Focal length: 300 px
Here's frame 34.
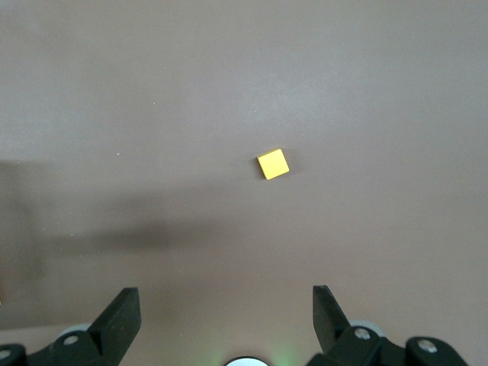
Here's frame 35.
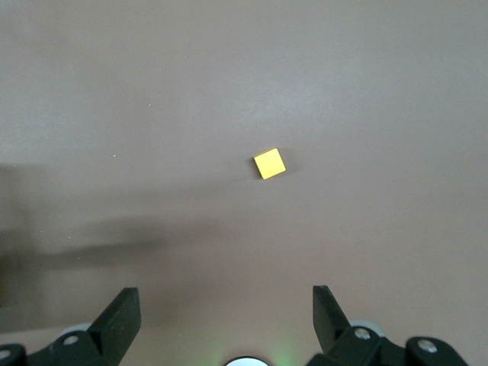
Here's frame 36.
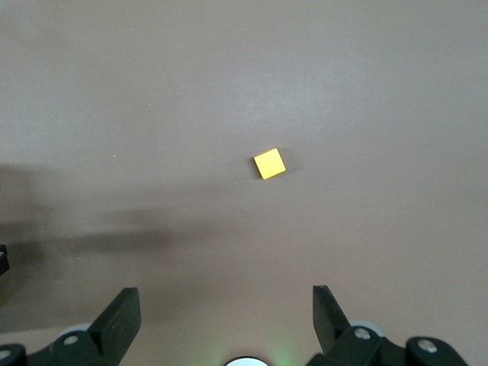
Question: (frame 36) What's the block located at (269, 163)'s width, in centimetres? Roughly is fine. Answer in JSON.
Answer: {"result_cm": 5}

